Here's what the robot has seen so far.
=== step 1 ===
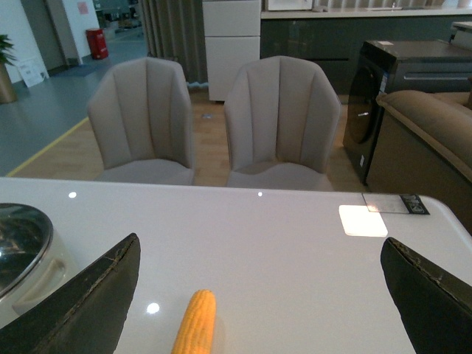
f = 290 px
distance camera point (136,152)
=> 56.2 inches.
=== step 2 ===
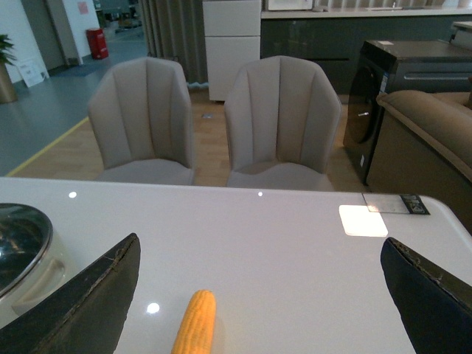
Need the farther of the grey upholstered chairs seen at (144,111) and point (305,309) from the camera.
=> The grey upholstered chairs seen at (144,111).
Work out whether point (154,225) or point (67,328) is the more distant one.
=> Point (154,225).
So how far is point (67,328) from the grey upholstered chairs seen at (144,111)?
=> 53.2 inches.
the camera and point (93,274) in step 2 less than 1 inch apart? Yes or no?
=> No.
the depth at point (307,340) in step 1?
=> 16.8 inches.
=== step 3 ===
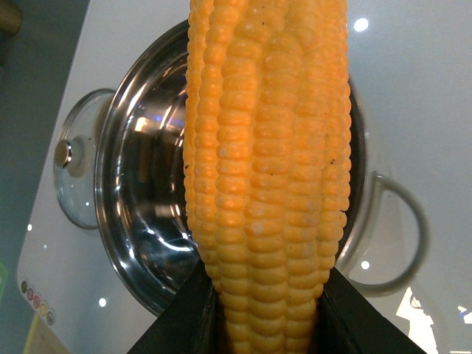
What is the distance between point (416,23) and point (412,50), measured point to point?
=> 1.0 inches.
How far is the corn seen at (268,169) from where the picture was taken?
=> 2.6 inches.
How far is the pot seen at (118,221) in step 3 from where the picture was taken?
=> 11.0 inches.
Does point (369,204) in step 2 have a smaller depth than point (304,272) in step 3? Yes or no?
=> No.
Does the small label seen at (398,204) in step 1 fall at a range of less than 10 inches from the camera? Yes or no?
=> No.
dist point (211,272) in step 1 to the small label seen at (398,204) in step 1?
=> 18.8 inches.
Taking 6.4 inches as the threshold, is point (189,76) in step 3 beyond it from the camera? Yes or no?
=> No.
